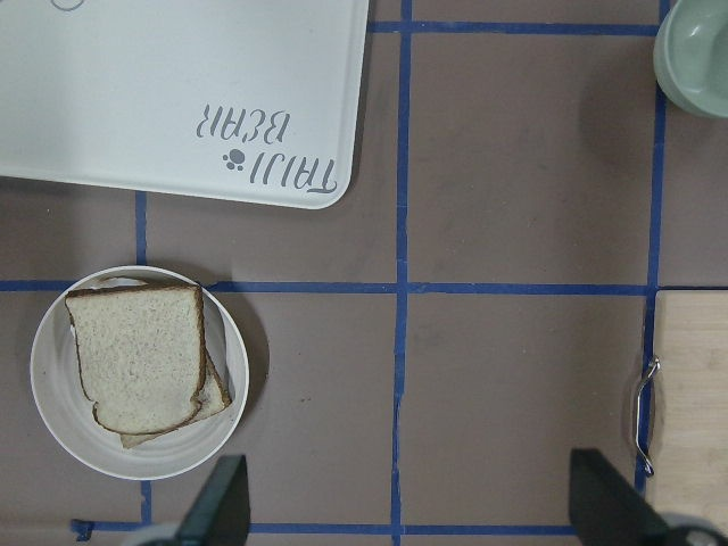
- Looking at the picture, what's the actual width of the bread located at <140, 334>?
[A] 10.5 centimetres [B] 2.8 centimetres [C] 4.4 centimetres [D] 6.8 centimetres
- [A]
